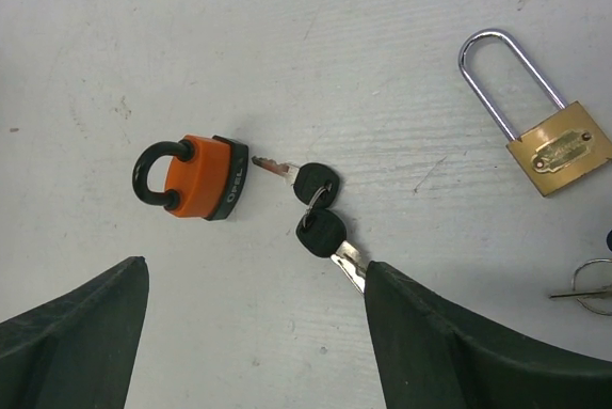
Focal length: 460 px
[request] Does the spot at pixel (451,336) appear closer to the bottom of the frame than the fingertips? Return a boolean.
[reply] true
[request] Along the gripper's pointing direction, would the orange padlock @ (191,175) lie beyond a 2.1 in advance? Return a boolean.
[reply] true
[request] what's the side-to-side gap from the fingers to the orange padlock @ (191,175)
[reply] left: 1.3 in
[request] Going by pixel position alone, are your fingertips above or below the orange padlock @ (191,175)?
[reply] below
